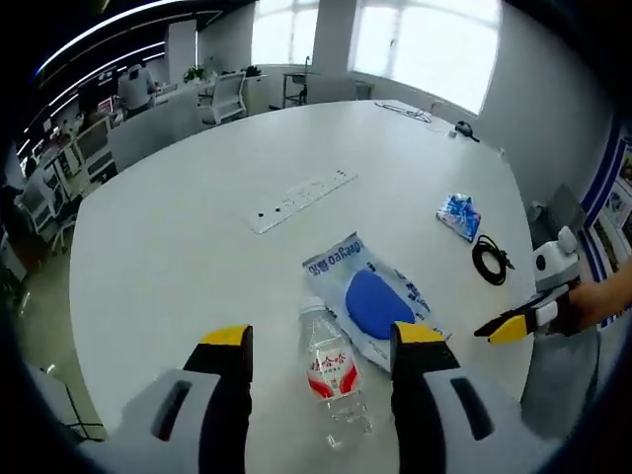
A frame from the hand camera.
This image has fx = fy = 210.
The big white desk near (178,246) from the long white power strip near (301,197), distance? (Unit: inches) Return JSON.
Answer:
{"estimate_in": 10.0}
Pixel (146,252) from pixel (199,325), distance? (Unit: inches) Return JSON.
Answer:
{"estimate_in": 7.5}
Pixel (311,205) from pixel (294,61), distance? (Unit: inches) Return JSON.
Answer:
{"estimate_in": 137.7}
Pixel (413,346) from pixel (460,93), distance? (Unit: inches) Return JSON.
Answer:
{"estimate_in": 99.6}
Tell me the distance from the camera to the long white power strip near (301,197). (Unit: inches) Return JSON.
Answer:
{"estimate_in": 16.1}
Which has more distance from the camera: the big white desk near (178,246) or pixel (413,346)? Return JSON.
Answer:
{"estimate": "big white desk near (178,246)"}
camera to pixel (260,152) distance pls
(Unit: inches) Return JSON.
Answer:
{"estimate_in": 21.0}
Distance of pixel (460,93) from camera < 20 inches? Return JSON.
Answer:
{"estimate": false}
